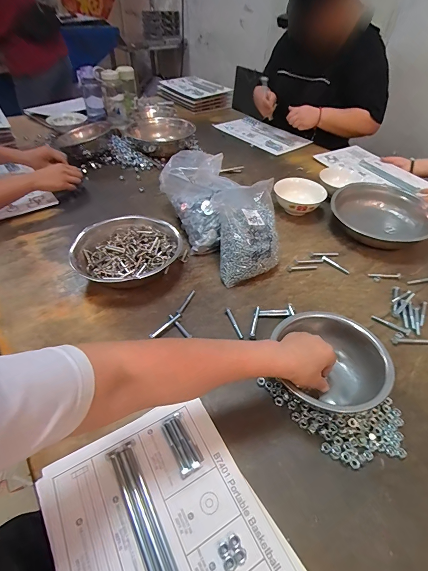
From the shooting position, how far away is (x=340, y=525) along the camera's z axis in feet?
1.221

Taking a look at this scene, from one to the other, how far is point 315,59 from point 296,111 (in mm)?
247

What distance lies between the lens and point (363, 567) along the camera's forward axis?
1.135 feet

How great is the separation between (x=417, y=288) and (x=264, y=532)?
57.8 centimetres

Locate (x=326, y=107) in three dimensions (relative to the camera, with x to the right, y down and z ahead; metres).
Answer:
(0.461, -0.730, 1.243)

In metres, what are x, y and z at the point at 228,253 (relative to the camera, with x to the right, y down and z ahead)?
(0.030, -0.068, 0.646)

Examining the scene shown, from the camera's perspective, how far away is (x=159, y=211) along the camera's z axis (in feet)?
2.858

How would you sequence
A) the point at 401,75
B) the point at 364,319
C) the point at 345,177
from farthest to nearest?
the point at 401,75
the point at 345,177
the point at 364,319

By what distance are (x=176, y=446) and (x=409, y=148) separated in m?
2.234

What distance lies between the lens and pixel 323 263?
0.726 meters

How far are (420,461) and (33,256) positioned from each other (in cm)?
81.9

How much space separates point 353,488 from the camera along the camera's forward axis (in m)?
0.399

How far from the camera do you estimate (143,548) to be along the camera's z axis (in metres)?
0.347

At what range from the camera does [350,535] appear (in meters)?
0.366

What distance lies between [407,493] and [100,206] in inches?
36.64

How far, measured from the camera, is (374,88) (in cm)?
118.9

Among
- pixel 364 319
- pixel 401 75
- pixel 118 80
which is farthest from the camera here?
pixel 401 75

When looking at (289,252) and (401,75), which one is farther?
(401,75)

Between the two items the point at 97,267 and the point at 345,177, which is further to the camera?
the point at 345,177

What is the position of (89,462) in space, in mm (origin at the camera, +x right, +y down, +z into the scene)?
(-165, 235, 403)

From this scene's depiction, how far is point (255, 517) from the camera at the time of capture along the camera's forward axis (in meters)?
0.367

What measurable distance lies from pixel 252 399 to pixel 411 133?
6.930ft

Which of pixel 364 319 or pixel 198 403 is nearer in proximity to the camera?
pixel 198 403
